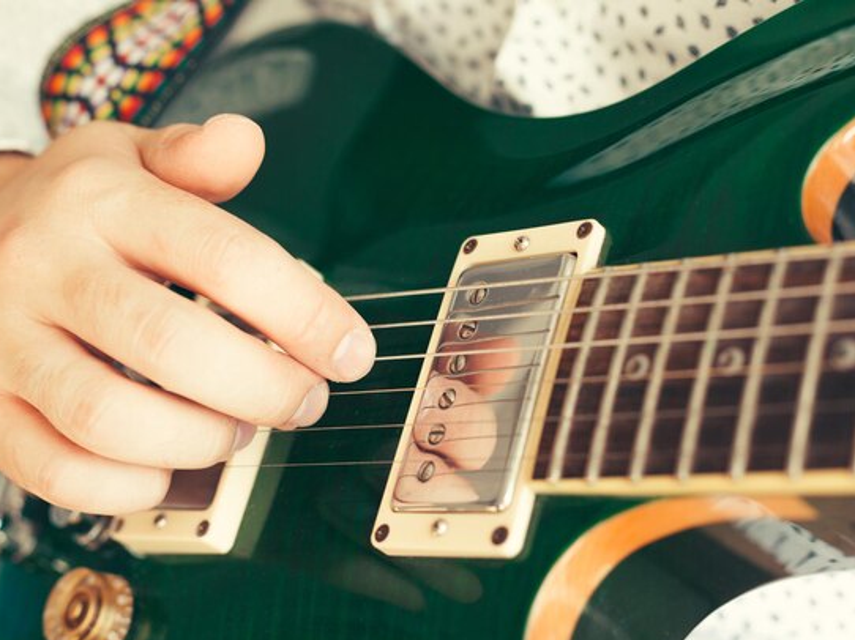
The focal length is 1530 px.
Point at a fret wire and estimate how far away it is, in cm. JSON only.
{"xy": [813, 369], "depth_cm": 37.3}
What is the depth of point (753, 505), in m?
0.40
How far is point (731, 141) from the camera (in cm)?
45.4
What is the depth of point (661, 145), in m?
0.47
